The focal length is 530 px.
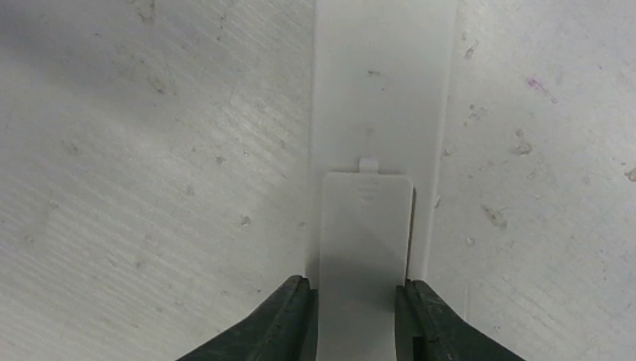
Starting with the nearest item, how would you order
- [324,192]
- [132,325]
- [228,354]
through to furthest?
[228,354] < [324,192] < [132,325]

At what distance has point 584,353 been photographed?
0.571 ft

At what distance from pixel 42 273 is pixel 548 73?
0.17m

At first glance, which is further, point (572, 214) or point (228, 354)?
point (572, 214)

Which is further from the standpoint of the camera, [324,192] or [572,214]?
[572,214]

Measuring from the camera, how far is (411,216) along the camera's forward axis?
143mm

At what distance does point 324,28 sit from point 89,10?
71mm

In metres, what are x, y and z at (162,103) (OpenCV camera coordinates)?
(-0.045, -0.022, 0.163)

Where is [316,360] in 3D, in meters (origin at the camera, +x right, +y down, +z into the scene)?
(0.000, 0.054, 0.155)

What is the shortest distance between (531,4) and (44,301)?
0.18 metres

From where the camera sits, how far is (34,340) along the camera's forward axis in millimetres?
192

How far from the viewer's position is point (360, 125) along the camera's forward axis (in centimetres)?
13.7

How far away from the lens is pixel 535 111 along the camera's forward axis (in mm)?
153

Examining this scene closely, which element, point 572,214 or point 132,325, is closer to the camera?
point 572,214

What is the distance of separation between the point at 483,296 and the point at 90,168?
0.434ft

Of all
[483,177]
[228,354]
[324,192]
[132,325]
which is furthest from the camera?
[132,325]

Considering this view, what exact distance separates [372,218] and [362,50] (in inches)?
1.69

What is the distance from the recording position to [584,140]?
0.15m

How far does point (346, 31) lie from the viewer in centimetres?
13.1

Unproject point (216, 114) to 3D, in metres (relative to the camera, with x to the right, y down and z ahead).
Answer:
(-0.030, -0.019, 0.162)

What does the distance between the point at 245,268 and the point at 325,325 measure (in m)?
0.04

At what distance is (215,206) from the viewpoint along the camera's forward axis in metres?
0.17

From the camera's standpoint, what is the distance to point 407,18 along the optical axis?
0.13m
